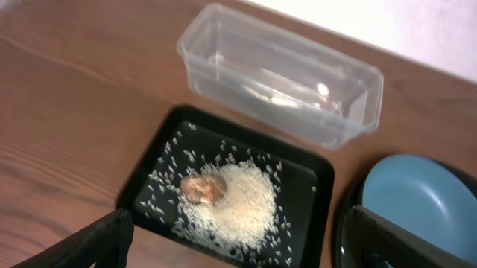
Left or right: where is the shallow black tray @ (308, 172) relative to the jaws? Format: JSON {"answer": "right"}
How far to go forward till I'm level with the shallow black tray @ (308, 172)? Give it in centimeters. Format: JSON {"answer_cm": 26.1}
